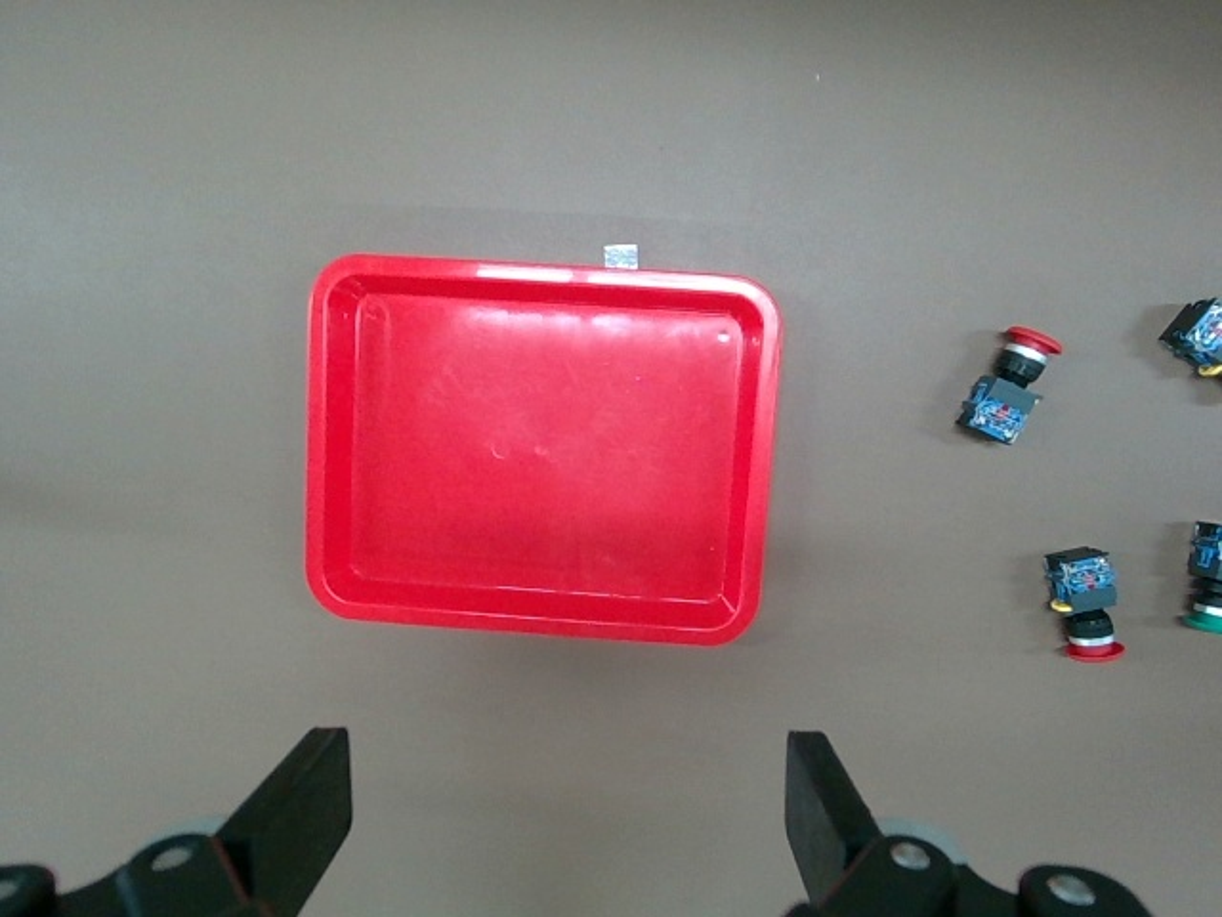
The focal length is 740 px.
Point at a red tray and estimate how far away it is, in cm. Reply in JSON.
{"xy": [541, 440], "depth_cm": 56.6}
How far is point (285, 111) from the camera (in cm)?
53.6
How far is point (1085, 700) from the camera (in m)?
0.584
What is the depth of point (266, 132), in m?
0.538
